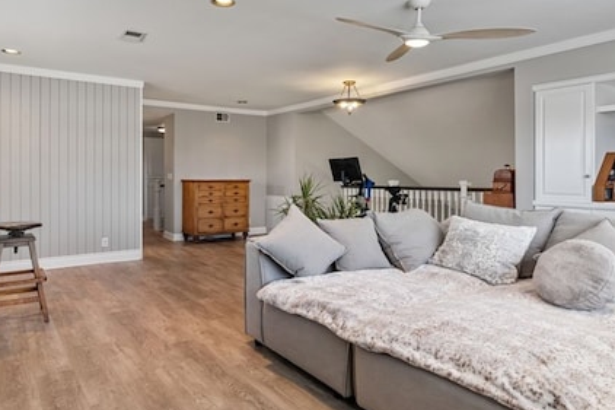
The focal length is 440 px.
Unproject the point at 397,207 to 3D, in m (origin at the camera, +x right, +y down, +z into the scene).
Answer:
(1.22, 0.02, 6.13)

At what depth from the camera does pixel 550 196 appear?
171 inches

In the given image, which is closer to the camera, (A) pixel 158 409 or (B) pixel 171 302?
(A) pixel 158 409

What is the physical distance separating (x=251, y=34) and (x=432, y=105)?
11.1 feet

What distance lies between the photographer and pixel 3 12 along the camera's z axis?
3167mm

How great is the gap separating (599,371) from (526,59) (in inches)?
144

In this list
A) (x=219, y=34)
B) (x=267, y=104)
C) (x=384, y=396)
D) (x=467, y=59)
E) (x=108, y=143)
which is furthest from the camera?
(x=267, y=104)

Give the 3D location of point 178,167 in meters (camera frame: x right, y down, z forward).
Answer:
(-2.25, -0.67, 7.48)

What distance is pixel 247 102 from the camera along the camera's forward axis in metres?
7.44

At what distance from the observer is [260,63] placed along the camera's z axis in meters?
4.82

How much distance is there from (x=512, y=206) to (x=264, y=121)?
506 cm

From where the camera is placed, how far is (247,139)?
326 inches

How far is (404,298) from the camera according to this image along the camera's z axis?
246cm

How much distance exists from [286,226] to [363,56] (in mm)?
2366

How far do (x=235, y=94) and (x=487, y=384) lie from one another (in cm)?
577

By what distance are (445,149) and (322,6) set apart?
14.4 ft

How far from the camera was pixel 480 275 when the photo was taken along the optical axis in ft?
9.49

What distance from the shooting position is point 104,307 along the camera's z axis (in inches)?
153

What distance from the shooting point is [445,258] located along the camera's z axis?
3.14 metres

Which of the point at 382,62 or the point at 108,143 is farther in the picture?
the point at 108,143

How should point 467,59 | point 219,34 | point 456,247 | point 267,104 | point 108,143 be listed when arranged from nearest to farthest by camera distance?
1. point 456,247
2. point 219,34
3. point 467,59
4. point 108,143
5. point 267,104

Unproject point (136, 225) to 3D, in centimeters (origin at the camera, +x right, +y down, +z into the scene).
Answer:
(-237, 27, 597)

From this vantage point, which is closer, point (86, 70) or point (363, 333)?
point (363, 333)
